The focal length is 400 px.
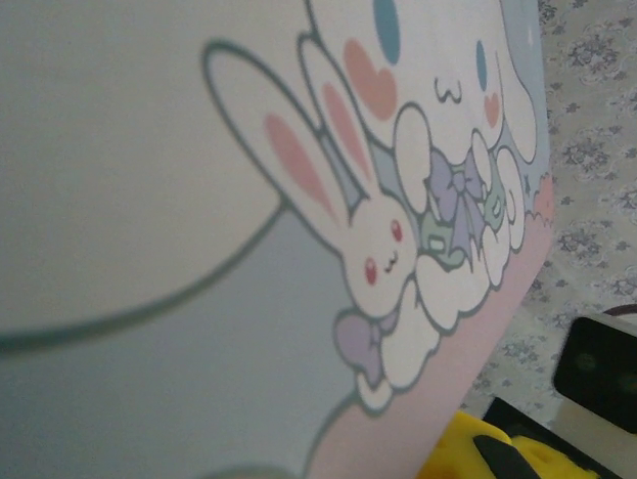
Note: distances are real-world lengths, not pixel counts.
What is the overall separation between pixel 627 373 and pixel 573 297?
1.418ft

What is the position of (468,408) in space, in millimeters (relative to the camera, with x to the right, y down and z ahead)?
(253, 285, 666)

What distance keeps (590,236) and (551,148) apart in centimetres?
12.6

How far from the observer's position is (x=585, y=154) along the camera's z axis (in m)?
0.494

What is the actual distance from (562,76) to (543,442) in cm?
46.8

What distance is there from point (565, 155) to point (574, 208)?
0.070m

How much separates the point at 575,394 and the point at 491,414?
40 mm

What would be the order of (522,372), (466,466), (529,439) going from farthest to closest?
1. (522,372)
2. (529,439)
3. (466,466)

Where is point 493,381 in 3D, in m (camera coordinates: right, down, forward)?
(0.280, 0.227, 0.634)

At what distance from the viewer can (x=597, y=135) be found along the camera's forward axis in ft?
1.587

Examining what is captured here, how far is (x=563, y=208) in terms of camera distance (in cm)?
52.2

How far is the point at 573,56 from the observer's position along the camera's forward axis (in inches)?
18.65

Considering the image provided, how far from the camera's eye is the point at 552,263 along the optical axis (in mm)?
547

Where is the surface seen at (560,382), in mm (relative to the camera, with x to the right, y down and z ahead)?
(119, 70, 194)

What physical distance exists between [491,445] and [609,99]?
1.822 ft

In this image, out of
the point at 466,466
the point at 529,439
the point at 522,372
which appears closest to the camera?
the point at 466,466

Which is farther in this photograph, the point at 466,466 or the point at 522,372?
the point at 522,372

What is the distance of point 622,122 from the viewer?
0.469 meters

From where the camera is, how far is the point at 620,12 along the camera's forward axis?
44.4cm

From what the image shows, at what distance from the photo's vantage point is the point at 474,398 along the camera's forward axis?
0.657m

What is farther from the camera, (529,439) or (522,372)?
(522,372)

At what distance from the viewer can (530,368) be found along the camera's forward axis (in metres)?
0.601
